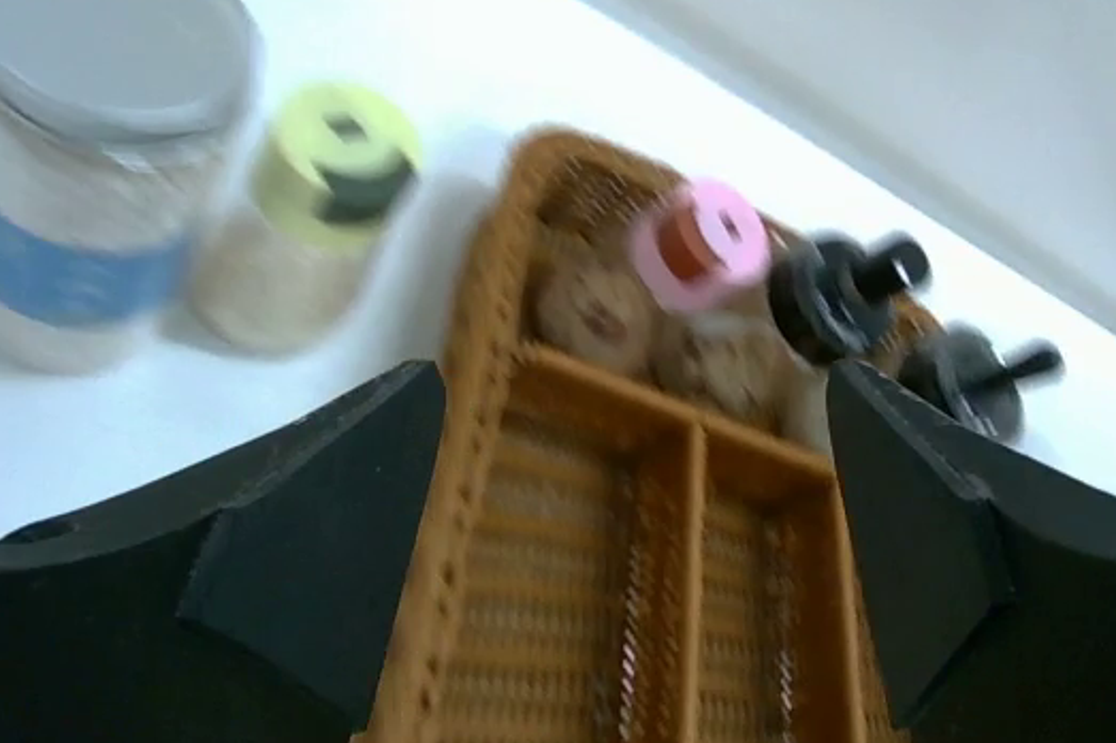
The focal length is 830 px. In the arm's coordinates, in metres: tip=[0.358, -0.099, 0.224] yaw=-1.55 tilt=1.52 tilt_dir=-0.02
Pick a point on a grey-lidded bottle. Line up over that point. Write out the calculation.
Grey-lidded bottle: at (109, 148)
Where the gripper would land: (308, 616)
Gap right in the picture ≈ -0.096 m
Gap up in the picture ≈ 0.061 m
Picture right, in the arm's axes = (cos(yaw), sin(yaw)) = (cos(-1.55), sin(-1.55)) = (0.021, -1.000)
Picture up, in the arm's axes = (-sin(yaw), cos(yaw)) = (1.000, 0.021)
Move = gap right × picture right + gap up × picture up = -0.096 × (0.021, -1.000) + 0.061 × (1.000, 0.021) = (0.059, 0.097) m
New position = tip + move = (0.358, -0.099) + (0.059, 0.097) = (0.417, -0.002) m
Distance to move = √(0.059² + 0.097²) = 0.114 m
Lined up before the move (within 0.02 m)? 0.114 ≥ 0.02, so no
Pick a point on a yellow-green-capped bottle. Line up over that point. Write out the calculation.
Yellow-green-capped bottle: at (319, 212)
Where the gripper would land: (308, 616)
Gap right in the picture ≈ -0.045 m
Gap up in the picture ≈ 0.093 m
Picture right, in the arm's axes = (cos(yaw), sin(yaw)) = (cos(-1.55), sin(-1.55)) = (0.021, -1.000)
Picture up, in the arm's axes = (-sin(yaw), cos(yaw)) = (1.000, 0.021)
Move = gap right × picture right + gap up × picture up = -0.045 × (0.021, -1.000) + 0.093 × (1.000, 0.021) = (0.092, 0.047) m
New position = tip + move = (0.358, -0.099) + (0.092, 0.047) = (0.450, -0.052) m
Distance to move = √(0.092² + 0.047²) = 0.103 m
Lined up before the move (within 0.02 m)? 0.103 ≥ 0.02, so no
